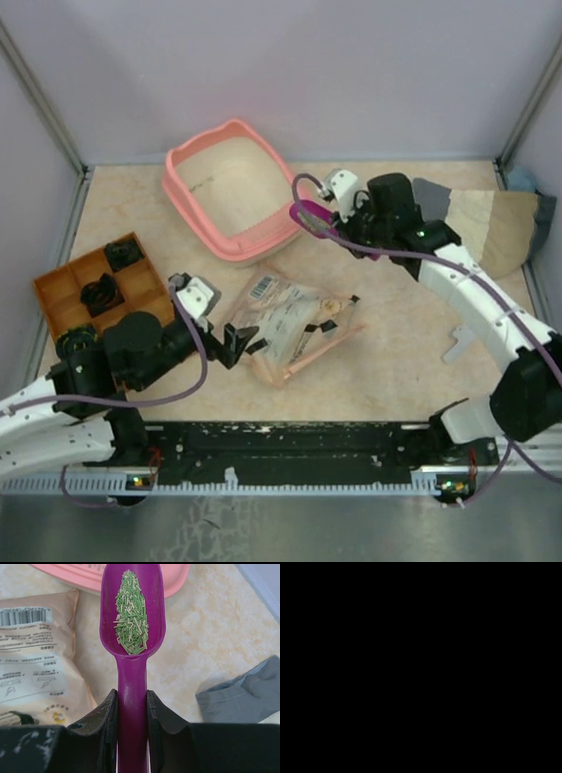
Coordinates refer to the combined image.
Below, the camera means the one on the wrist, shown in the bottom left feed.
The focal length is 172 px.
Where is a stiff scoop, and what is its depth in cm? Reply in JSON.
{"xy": [132, 657], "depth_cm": 13.2}
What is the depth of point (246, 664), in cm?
40.1
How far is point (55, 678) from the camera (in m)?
0.244
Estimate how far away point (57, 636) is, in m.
0.257
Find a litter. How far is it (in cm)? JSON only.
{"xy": [131, 614], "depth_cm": 17.2}
